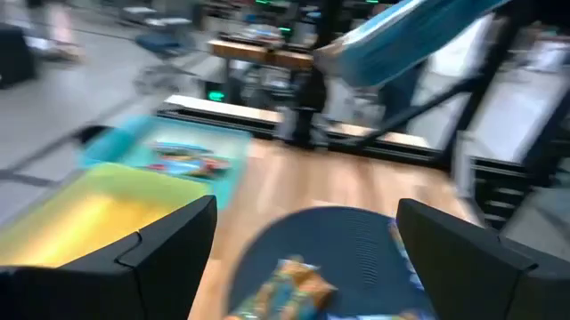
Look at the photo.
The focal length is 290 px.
How far does point (223, 209) lie from the point of view of this shot? [cm] Round it.
approximately 50 cm

Is it more than 100 cm from the camera to point (22, 195)?
yep

Can you measure point (154, 288) to point (101, 198)? [cm] Round it.
approximately 48 cm

Does point (101, 198) or point (526, 124) sit farther from the camera?
point (526, 124)

